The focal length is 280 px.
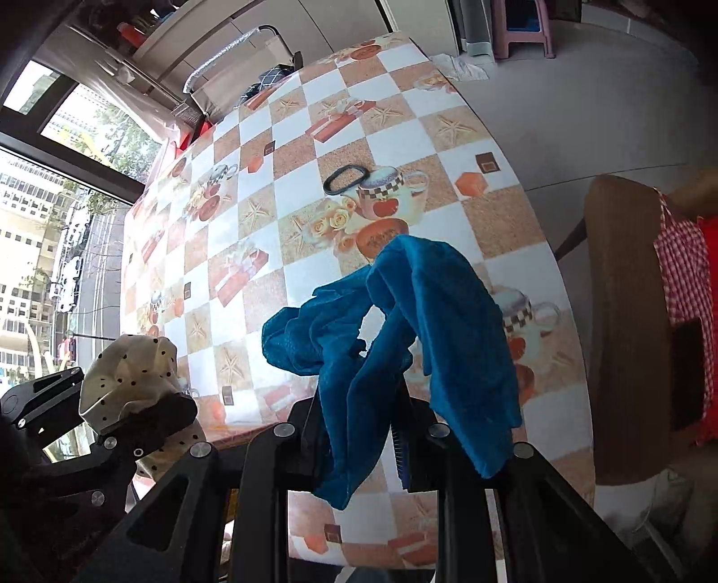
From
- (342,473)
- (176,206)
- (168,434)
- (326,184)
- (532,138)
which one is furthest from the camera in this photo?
(532,138)

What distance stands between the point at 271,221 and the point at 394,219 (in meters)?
0.15

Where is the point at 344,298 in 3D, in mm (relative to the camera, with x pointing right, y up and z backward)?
(-6, 3, -100)

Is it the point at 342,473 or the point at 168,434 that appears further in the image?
the point at 168,434

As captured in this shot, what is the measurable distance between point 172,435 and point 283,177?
317mm

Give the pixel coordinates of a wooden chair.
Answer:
(628,314)

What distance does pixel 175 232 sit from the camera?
399 mm

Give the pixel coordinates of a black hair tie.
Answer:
(344, 179)

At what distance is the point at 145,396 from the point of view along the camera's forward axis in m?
0.09

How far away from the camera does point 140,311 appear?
1.365 ft

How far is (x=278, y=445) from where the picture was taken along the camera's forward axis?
7.0cm

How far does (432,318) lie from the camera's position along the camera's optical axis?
0.200 feet

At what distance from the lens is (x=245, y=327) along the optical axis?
30.2cm

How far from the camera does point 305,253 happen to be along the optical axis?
0.29 meters

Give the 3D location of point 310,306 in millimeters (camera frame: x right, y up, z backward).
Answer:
(-19, 0, -101)

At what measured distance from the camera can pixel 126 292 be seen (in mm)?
457

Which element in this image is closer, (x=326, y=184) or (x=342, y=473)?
(x=342, y=473)

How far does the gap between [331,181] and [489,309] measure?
274 millimetres

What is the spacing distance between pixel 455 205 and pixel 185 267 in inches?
15.39

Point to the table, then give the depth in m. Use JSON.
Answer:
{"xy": [278, 189], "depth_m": 0.317}

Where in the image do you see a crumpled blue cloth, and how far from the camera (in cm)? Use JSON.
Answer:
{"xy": [422, 323], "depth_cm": 6.3}
